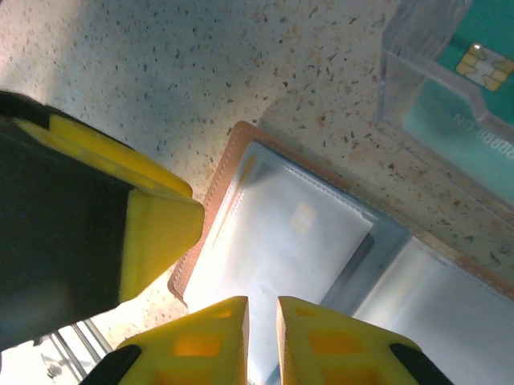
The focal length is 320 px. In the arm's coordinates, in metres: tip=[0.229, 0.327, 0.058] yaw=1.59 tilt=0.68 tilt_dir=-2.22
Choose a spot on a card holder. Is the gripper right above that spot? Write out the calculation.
Card holder: at (305, 241)
Where the gripper would land: (310, 278)
Gap right in the picture ≈ -0.002 m
Gap up in the picture ≈ 0.015 m
Picture right, in the arm's axes = (cos(yaw), sin(yaw)) = (cos(1.59), sin(1.59)) = (-0.019, 1.000)
Picture up, in the arm's axes = (-sin(yaw), cos(yaw)) = (-1.000, -0.019)
Move = gap right × picture right + gap up × picture up = -0.002 × (-0.019, 1.000) + 0.015 × (-1.000, -0.019) = (-0.015, -0.002) m
Goal = tip + move = (0.229, 0.327) + (-0.015, -0.002) = (0.214, 0.325) m
Length of the move = √((-0.015)² + (-0.002)²) = 0.015 m
Lined up (within 0.02 m)? 0.015 < 0.02, so yes
